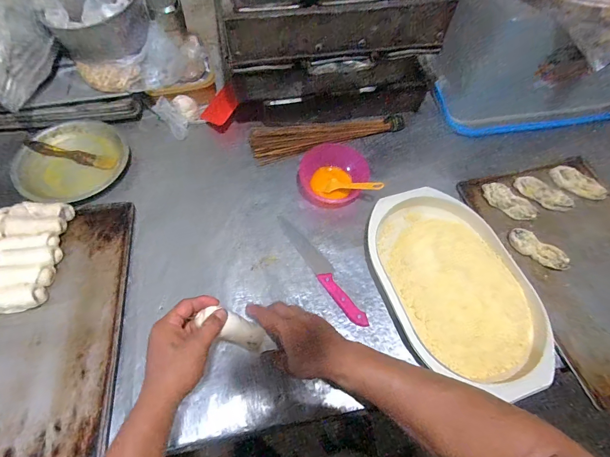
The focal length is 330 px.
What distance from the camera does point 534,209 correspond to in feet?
2.20

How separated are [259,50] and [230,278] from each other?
401mm

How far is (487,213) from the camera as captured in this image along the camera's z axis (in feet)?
2.27

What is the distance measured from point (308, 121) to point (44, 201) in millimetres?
553

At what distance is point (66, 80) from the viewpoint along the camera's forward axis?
0.70 meters

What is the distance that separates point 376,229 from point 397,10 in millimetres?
370

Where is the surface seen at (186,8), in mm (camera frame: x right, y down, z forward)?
(-288, -533, 791)

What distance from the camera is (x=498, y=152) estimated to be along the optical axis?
2.632 feet

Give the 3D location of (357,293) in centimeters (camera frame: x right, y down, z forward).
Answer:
(9.7, 11.9, 59.9)

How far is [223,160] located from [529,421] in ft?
2.26

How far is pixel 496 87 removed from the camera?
798 mm

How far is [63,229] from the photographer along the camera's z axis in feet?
2.01

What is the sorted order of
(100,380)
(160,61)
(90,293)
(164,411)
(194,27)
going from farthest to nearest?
(194,27), (160,61), (90,293), (100,380), (164,411)

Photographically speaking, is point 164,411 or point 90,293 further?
point 90,293

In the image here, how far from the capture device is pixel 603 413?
488 mm

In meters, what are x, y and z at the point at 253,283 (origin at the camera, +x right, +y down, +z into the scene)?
(-0.095, 0.102, 0.603)

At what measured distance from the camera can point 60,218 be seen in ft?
2.02

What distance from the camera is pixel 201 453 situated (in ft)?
1.51

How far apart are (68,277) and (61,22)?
0.50m

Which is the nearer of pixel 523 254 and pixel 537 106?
pixel 523 254

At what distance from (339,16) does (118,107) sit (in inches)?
20.06

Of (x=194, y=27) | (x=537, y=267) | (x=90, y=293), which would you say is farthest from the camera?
(x=194, y=27)

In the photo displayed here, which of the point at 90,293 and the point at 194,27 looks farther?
the point at 194,27
